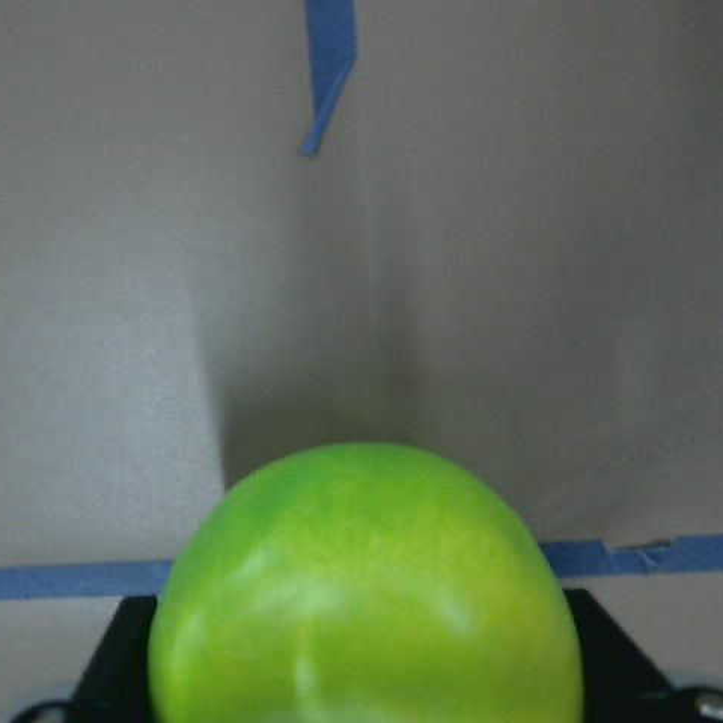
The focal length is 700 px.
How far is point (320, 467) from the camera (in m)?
0.13
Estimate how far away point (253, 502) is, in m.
0.13
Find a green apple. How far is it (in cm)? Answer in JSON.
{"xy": [362, 583], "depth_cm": 11.4}
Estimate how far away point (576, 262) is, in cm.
14.9
